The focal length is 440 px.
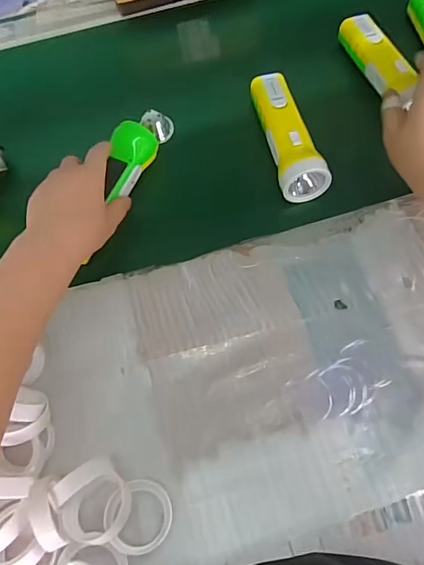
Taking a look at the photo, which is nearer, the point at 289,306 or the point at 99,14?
the point at 289,306

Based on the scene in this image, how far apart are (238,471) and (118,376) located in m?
0.14

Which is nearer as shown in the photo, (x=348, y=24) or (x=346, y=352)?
(x=346, y=352)

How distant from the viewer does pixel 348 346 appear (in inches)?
16.26

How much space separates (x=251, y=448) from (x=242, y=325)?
11.2 cm

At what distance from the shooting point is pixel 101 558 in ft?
1.16

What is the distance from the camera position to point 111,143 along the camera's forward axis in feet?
1.51

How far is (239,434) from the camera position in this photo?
15.29 inches

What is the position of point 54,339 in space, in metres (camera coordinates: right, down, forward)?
(-0.151, 0.055, 0.420)

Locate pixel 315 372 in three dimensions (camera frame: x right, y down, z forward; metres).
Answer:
(0.095, 0.084, 0.403)

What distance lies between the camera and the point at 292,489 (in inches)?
14.53

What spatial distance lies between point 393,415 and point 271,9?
0.52m

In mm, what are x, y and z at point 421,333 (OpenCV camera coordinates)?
(200, 49, 417)

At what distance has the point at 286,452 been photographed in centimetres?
38.1

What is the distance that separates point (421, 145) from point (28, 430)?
0.42 m

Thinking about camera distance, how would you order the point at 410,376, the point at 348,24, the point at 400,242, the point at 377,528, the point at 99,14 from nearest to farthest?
the point at 377,528 → the point at 410,376 → the point at 400,242 → the point at 348,24 → the point at 99,14

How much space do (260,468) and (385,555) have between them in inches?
4.54

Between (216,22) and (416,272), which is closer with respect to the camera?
(416,272)

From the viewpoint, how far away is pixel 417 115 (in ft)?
1.32

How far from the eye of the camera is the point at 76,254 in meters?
0.37

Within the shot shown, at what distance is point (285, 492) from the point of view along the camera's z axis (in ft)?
1.21

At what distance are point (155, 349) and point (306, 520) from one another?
0.20 meters

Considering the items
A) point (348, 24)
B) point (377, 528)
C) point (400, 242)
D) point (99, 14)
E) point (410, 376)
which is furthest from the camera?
point (99, 14)
